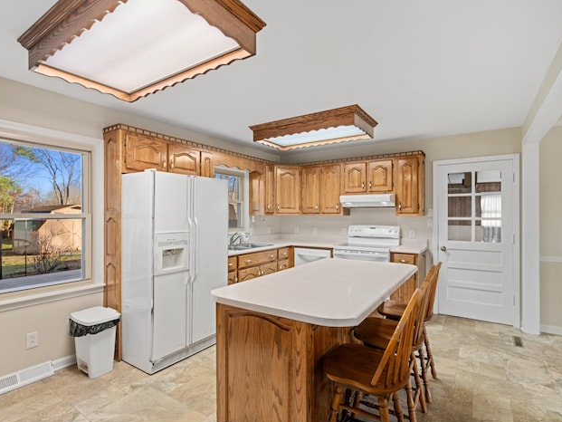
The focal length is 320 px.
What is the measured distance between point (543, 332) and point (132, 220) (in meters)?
4.52

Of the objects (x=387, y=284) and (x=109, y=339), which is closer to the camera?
(x=387, y=284)

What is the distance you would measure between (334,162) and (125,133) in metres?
2.89

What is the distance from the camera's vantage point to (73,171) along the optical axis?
3.00 meters

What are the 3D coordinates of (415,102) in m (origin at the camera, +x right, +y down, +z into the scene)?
(1.26, -1.01, 3.01)

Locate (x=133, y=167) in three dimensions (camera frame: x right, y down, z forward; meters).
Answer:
(-1.37, -0.40, 3.01)

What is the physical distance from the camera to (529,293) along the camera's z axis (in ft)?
11.9

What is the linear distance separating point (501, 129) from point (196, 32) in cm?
390

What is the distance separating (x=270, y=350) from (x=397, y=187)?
326 centimetres

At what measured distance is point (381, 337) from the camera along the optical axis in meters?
2.05

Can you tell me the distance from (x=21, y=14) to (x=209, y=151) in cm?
218

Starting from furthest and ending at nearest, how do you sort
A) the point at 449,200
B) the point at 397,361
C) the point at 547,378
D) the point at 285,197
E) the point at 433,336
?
the point at 285,197
the point at 449,200
the point at 433,336
the point at 547,378
the point at 397,361

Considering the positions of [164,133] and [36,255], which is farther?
[164,133]

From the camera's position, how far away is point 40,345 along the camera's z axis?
2.68 m

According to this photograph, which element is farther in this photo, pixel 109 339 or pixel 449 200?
pixel 449 200

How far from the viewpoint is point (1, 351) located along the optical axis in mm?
2469

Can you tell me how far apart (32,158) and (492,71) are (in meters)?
3.73

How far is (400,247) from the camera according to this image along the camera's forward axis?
168 inches

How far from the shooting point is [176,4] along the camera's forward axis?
1.40m

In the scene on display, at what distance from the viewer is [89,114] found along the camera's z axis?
2990 millimetres

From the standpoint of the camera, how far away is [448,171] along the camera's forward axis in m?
4.26

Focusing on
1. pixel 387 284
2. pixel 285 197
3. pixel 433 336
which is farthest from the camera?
pixel 285 197

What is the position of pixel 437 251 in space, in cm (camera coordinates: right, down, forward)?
(209, 54, 432)
